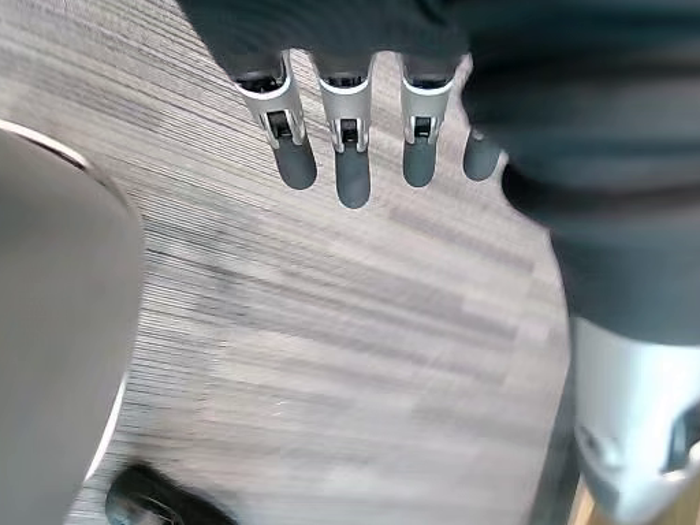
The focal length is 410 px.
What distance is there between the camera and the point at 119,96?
462mm

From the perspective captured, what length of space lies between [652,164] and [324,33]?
59mm

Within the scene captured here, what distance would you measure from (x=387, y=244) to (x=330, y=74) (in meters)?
0.492

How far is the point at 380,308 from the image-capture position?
599 millimetres

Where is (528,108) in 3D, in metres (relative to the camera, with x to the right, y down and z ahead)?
(0.023, -0.020, 0.050)

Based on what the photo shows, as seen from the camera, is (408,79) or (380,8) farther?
(408,79)

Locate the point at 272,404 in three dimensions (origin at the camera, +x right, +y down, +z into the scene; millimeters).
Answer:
(-102, 188, 563)

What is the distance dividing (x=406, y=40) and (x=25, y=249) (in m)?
0.174

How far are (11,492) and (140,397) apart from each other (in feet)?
1.289

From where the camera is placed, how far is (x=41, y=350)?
0.168 meters

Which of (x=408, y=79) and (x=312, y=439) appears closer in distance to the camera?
(x=408, y=79)

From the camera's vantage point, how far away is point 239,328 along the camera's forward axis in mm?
538

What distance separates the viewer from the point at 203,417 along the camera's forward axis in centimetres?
53.7

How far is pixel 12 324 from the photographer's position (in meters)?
0.156

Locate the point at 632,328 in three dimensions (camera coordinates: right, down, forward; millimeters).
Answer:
(41, 10, 58)

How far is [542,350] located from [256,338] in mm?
494

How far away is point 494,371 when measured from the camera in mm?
682

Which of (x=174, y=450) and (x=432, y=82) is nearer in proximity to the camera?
(x=432, y=82)

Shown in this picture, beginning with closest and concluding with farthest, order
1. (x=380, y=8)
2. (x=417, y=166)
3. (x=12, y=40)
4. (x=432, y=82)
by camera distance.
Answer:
(x=380, y=8), (x=432, y=82), (x=417, y=166), (x=12, y=40)

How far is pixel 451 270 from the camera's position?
63.3 centimetres

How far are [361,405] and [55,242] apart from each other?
0.490m

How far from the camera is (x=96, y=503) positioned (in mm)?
511

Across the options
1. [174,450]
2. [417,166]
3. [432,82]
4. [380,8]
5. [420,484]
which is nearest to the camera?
[380,8]
